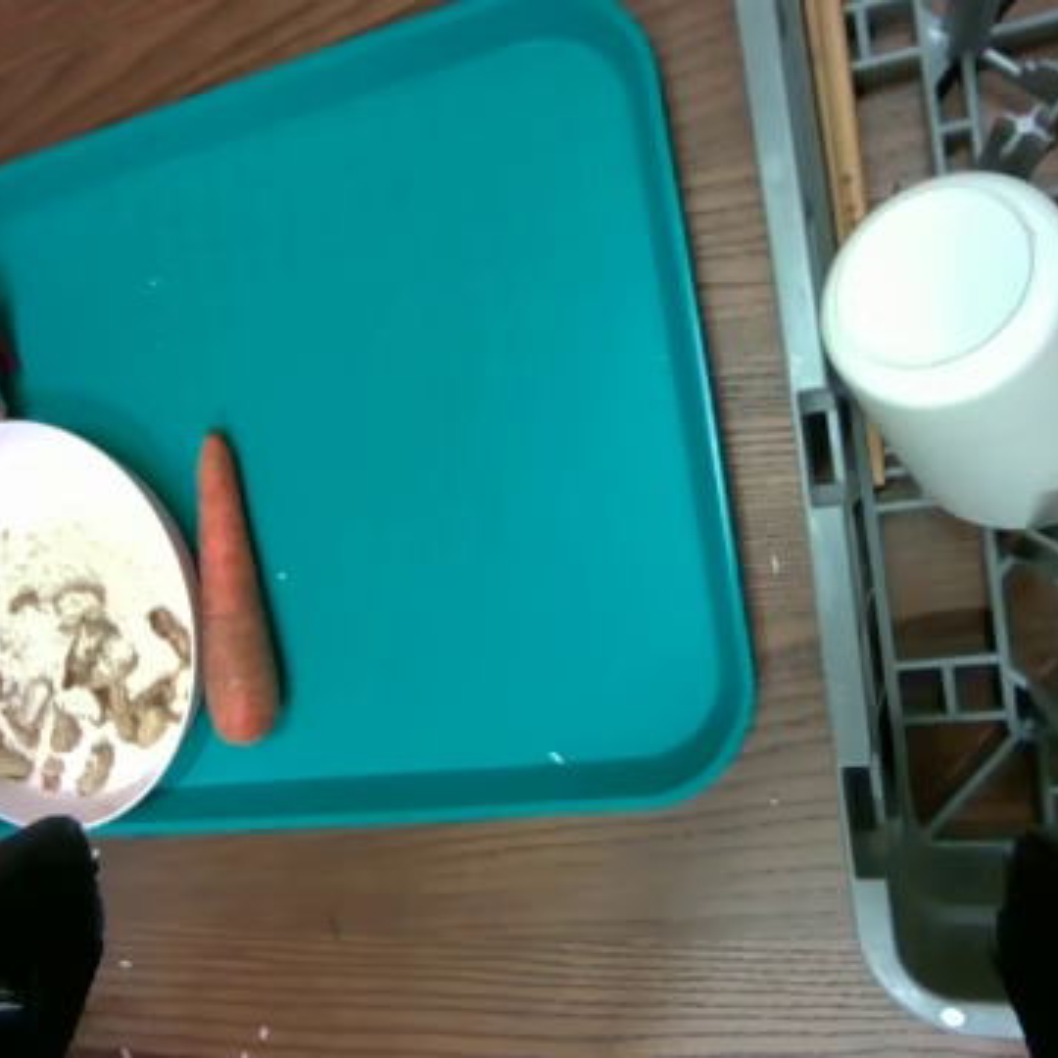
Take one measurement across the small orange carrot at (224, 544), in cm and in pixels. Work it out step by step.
Physical size ≈ 12.8 cm
Edges: (210, 433), (249, 742)
Apparent size = √((249 - 210)² + (742 - 433)²) = 311 px
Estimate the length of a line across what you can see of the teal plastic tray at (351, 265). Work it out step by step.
Physical size ≈ 30.4 cm
Edges: (274, 70), (485, 816)
Apparent size = √((485 - 274)² + (816 - 70)²) = 775 px
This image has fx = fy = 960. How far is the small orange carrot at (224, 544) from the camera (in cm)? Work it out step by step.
Distance = focal length × physical size / apparent size = 960 × 12.8 / 311 = 39.5 cm
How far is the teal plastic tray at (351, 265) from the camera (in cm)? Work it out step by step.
Distance = focal length × physical size / apparent size = 960 × 30.4 / 775 = 37.7 cm
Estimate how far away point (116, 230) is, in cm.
41.9
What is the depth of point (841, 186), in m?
0.30
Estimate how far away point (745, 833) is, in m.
0.35
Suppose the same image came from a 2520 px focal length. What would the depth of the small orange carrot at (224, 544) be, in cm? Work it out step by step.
Distance = focal length × physical size / apparent size = 2520 × 12.8 / 311 = 103.7 cm
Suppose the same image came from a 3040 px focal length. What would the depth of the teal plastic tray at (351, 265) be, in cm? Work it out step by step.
Distance = focal length × physical size / apparent size = 3040 × 30.4 / 775 = 119.2 cm
